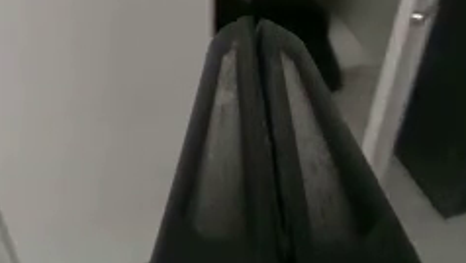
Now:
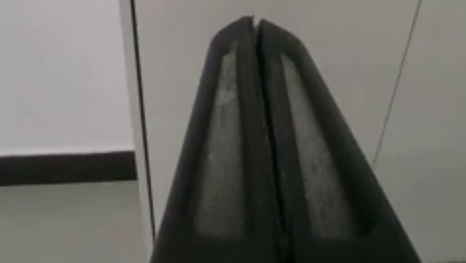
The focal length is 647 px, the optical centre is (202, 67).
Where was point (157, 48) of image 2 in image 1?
out of view
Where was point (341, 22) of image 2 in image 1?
[143, 8]
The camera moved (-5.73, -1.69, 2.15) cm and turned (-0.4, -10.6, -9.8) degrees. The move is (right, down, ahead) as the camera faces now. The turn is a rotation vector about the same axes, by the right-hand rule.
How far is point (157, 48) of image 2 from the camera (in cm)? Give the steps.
Match in image 1: out of view, so can't triangulate
Estimated depth: about 56.1 cm
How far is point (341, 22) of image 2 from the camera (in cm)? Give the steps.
Match in image 1: (143, 8)
Lens distortion: small
With the camera's turn undone = (143, 8) rotated by (0.4, 10.6, 9.8) degrees = (274, 4)
Parallax in x = 274 - 341 = -67 px
Pixels from centre = 274 - 202 = 72 px
Depth = (focal length * move right - pixels from centre * move ahead) / parallax = (647 * (-5.73) - 72 * 2.15) / (-67) = (-3707.31 - 154.8) / (-67) = -3862.11 / (-67) = 57.6 cm
